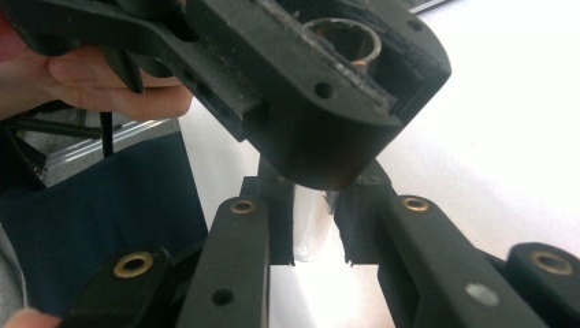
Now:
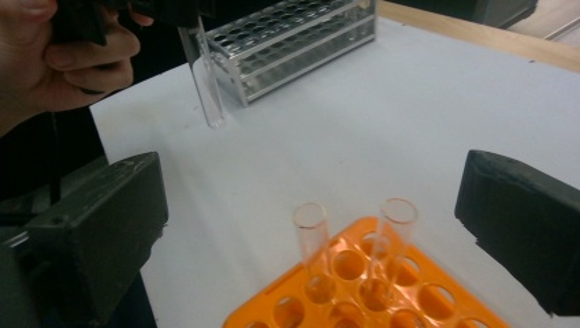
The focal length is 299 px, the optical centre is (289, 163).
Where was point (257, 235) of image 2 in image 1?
hidden
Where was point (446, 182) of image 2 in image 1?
out of view
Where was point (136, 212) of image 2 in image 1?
on the gripper
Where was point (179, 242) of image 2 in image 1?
hidden
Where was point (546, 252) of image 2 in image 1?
on the gripper
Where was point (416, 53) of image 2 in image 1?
out of view
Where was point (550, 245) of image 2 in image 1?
on the gripper
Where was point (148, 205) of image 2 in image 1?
on the gripper
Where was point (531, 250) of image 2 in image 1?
on the gripper
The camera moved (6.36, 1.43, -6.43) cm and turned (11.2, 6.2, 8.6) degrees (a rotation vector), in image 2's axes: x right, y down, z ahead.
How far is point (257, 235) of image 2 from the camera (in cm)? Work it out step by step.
In image 1: hidden, so can't triangulate
Depth ≈ 26.2 cm
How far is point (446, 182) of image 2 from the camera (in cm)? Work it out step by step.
In image 1: out of view, so can't triangulate
Depth ≈ 26.7 cm
